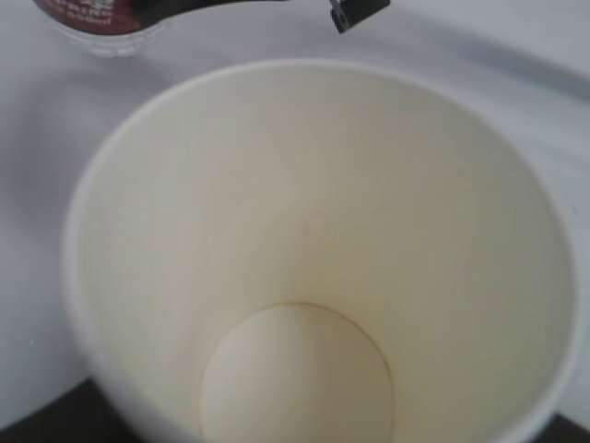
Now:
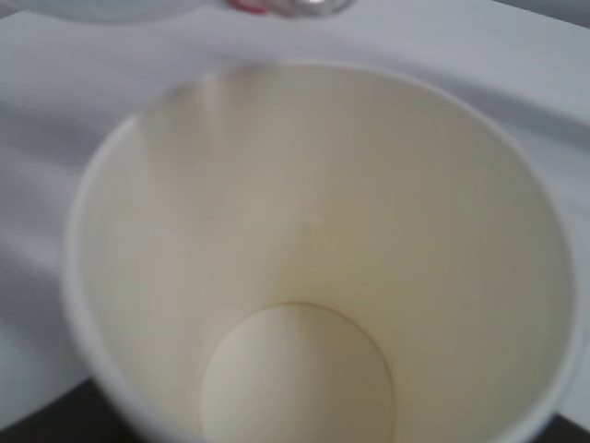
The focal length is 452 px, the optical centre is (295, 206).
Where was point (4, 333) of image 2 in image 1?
[29, 246]
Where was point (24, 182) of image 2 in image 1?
[47, 112]
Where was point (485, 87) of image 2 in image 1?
[506, 45]
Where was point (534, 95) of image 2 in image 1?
[555, 56]
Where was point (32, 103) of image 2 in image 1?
[54, 41]
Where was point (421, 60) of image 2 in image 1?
[442, 17]
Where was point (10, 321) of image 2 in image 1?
[35, 235]
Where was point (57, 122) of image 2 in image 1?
[78, 59]
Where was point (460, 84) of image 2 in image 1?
[480, 42]
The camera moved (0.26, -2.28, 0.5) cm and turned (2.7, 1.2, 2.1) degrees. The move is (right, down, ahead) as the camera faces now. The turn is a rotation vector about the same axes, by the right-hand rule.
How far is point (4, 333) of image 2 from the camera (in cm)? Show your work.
In image 1: (29, 246)
Lens distortion: small
Corrected for the turn = (29, 246) rotated by (-2.7, -1.2, -2.1) degrees = (17, 278)
Parallax in y = 278 − 333 = -55 px
Pixels from centre = 278 − 206 = 72 px
Depth = (focal length × move down − pixels from centre × move ahead) ÷ parallax = (452 × (-2.28) − 72 × 0.5) ÷ (-55) = (-1030.56 − 36) ÷ (-55) = -1066.56 ÷ (-55) = 19.4 cm
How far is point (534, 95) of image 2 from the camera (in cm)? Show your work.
In image 1: (555, 56)
Lens distortion: small
Corrected for the turn = (555, 56) rotated by (-2.7, -1.2, -2.1) degrees = (534, 72)
Parallax in y = 72 − 95 = -23 px
Pixels from centre = 72 − 206 = -134 px
Depth = (focal length × move down − pixels from centre × move ahead) ÷ parallax = (452 × (-2.28) − (-134) × 0.5) ÷ (-23) = (-1030.56 − (-67)) ÷ (-23) = -963.56 ÷ (-23) = 41.9 cm
